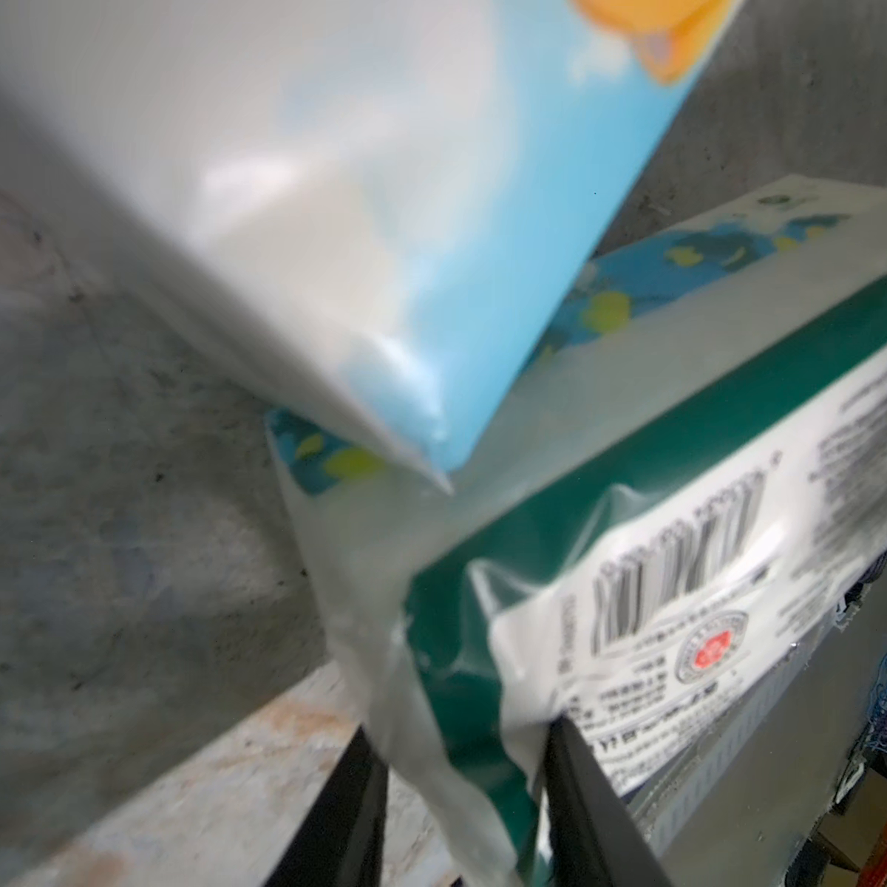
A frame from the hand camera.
Q1. Which way is the green-and-white pack at (x=687, y=478) from the fingertips, left or right, and how far? Spell it out.
A1. Right: three centimetres

Q2. In the wrist image, what vertical offset does the green-and-white pack at (x=687, y=478) have from the end effector's pointing axis? Spell it out.
A2. Up: five centimetres

